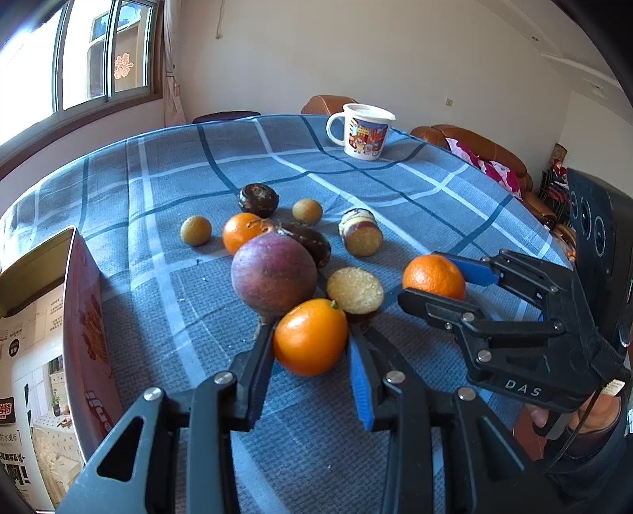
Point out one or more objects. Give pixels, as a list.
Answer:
- pink tin (83, 316)

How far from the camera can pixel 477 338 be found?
98mm

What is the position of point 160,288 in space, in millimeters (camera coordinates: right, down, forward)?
(-108, 13, 151)

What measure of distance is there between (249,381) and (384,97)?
8.950 ft

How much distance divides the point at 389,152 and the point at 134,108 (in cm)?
193.6

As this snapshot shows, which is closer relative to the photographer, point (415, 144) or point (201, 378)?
point (201, 378)

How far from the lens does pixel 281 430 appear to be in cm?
9.8

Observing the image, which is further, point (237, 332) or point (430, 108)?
point (430, 108)

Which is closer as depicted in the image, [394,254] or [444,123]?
[394,254]

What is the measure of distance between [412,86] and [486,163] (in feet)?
3.694

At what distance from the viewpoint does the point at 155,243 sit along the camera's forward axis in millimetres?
184

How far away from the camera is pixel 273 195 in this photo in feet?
0.745

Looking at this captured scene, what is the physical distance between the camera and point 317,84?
183.8 cm

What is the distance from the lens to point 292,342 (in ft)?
0.335

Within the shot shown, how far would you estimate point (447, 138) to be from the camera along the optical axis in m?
1.911

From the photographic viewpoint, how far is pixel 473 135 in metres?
1.939

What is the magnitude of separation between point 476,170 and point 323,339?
0.449 meters

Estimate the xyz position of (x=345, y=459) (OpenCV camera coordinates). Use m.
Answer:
(0.017, 0.091, 0.090)
